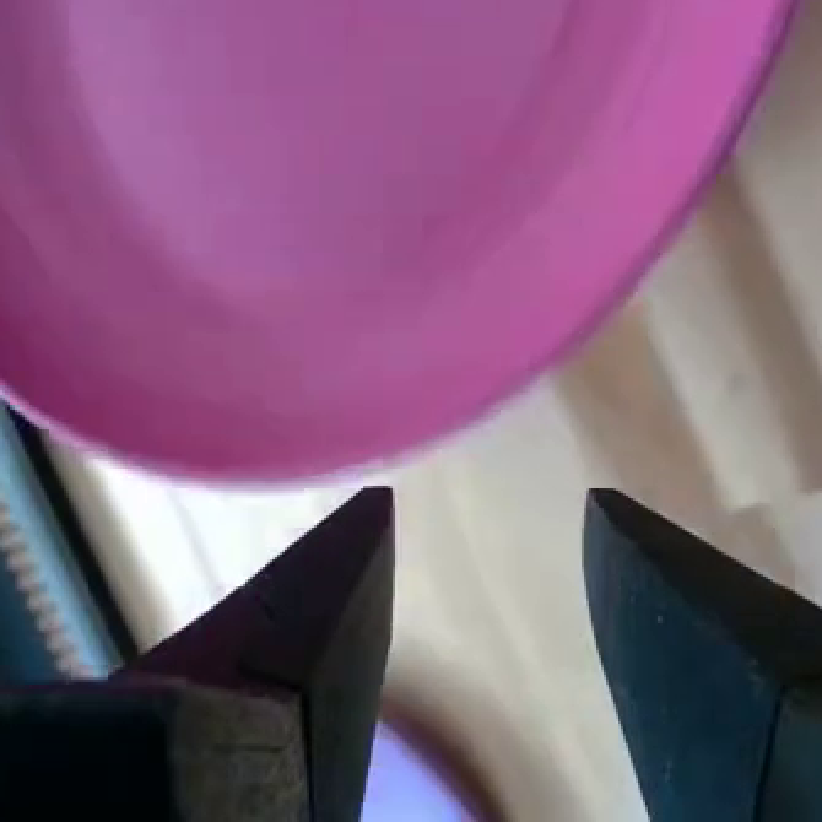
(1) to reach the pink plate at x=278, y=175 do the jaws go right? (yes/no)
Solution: No
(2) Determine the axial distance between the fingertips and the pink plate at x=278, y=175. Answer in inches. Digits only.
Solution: 2.5
